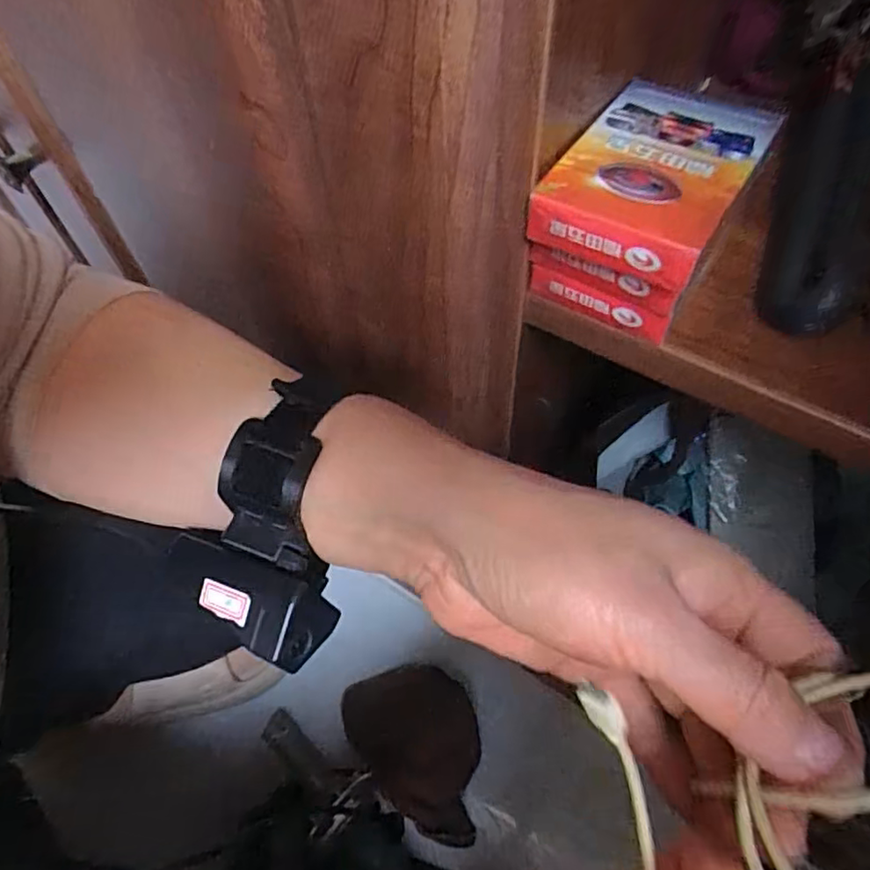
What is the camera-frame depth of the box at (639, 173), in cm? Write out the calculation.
Opposite edges: (527, 237), (781, 115)
Real size across the line of sight ≈ 10.3 cm
Size in pixels = √((781 − 527)² + (237 − 115)²) = 282 px
Focal length ≈ 620 px
Depth = focal length × real size / size in pixels = 620 × 10.3 / 282 = 22.6 cm
